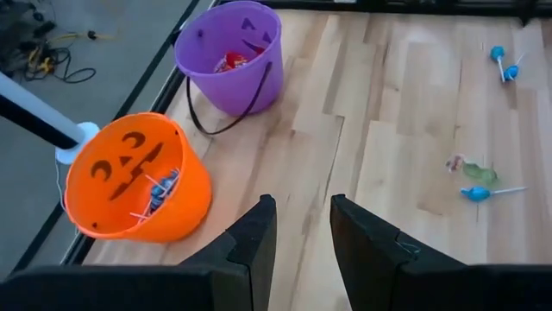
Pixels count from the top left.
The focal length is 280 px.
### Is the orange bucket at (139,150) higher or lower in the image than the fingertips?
Higher.

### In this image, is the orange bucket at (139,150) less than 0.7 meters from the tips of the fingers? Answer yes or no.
Yes.

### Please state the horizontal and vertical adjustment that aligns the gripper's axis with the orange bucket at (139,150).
0.240 meters to the left / 0.089 meters down.

